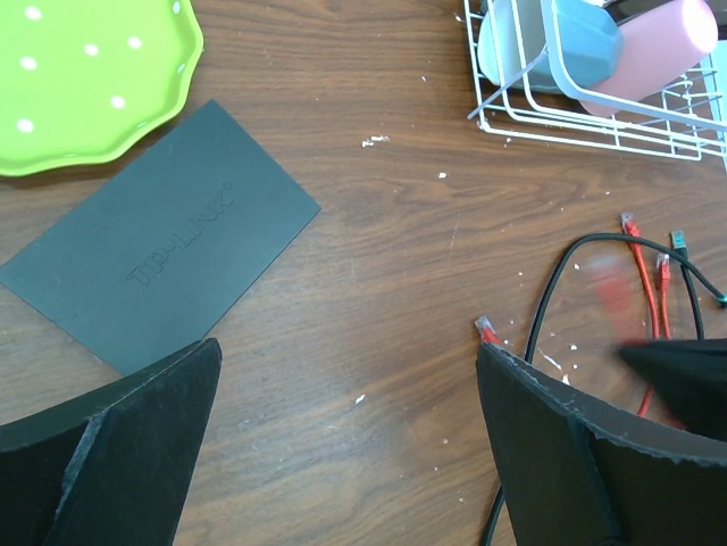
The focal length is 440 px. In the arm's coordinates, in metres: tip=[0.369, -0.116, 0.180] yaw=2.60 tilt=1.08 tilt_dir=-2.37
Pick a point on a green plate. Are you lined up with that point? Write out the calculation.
Green plate: at (97, 71)
Spot straight below the gripper: (247, 353)
Offset right in the picture ≈ -0.102 m
Offset up in the picture ≈ 0.169 m
Picture right, in the arm's axes = (cos(yaw), sin(yaw)) = (cos(2.60), sin(2.60)) = (-0.857, 0.516)
Picture up, in the arm's axes = (-sin(yaw), cos(yaw)) = (-0.516, -0.857)
Move = offset right × picture right + offset up × picture up = -0.102 × (-0.857, 0.516) + 0.169 × (-0.516, -0.857) = (0.000, -0.197) m
New position = tip + move = (0.369, -0.116) + (0.000, -0.197) = (0.369, -0.313) m
Distance to move = √(0.000² + (-0.197)²) = 0.197 m
Lined up (within 0.02 m)? 0.197 ≥ 0.02, so no
